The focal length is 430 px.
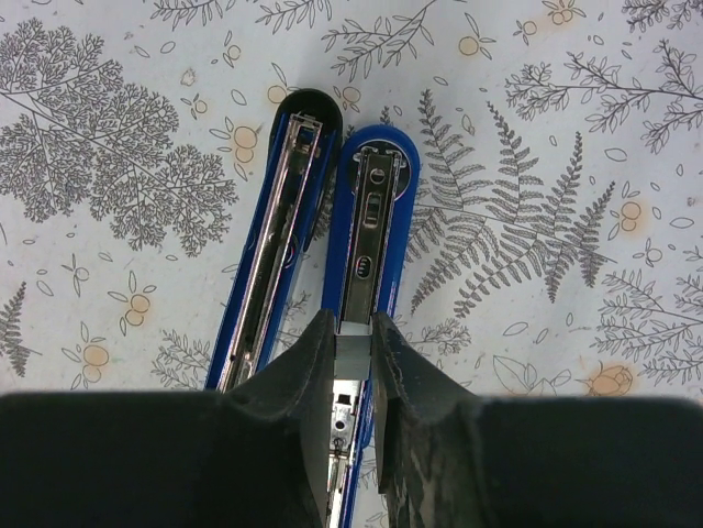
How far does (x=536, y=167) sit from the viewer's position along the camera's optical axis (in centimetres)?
19.6

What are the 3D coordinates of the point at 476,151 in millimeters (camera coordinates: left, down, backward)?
(-55, -54, -196)

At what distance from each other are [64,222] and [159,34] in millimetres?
99

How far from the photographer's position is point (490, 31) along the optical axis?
18.8 centimetres

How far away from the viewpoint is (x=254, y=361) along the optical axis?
18.9cm

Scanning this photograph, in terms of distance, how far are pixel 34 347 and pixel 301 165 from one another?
168 mm

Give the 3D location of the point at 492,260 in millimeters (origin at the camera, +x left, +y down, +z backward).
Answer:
(-65, -4, -203)

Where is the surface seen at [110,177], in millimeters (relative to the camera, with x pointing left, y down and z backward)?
(116, -43, -202)

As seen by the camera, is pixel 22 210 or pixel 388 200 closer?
pixel 388 200

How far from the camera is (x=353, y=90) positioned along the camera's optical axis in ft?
0.63

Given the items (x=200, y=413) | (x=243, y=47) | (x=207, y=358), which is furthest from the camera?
(x=207, y=358)

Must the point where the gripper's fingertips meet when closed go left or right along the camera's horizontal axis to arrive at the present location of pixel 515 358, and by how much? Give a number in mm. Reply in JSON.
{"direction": "right", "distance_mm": 79}

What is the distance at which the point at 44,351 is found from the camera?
0.705ft

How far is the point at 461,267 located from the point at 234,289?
0.10 meters

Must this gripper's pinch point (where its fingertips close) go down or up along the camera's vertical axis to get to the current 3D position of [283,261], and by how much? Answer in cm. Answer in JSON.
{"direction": "up", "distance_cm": 2.2}

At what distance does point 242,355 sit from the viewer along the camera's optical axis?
18.7 cm

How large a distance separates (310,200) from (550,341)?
13.3cm

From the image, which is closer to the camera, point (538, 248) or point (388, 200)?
point (388, 200)

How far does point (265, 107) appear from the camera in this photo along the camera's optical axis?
0.640 ft

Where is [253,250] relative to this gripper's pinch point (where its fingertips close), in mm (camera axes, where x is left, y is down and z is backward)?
(42, -26, -30)

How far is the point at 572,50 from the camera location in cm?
18.8

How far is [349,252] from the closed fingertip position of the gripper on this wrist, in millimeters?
35

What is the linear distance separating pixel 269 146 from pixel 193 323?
0.10 meters

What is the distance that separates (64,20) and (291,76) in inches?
4.16

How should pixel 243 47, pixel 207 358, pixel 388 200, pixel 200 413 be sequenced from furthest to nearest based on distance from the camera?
pixel 207 358
pixel 243 47
pixel 388 200
pixel 200 413

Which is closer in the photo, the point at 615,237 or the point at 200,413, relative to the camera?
the point at 200,413

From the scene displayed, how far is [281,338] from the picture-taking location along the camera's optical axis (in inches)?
8.30
